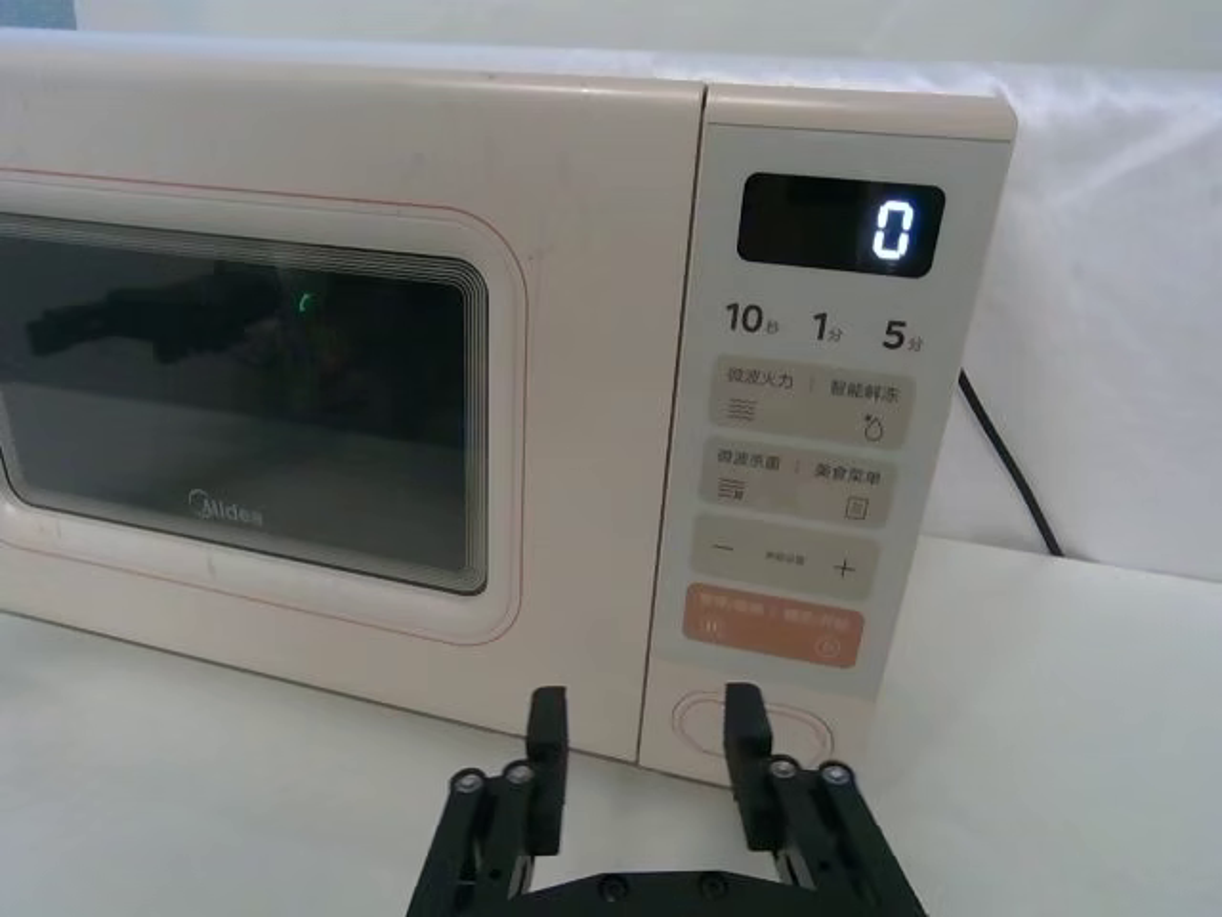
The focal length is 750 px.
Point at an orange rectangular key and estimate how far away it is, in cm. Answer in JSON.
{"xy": [779, 621], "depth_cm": 25.5}
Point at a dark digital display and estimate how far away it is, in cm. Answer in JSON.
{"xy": [842, 224], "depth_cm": 20.6}
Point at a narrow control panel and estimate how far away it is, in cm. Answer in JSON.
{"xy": [842, 383], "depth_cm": 22.2}
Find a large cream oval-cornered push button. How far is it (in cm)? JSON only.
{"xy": [800, 734], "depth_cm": 26.9}
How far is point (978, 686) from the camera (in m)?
0.379
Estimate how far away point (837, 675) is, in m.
0.257
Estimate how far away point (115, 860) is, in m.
0.255
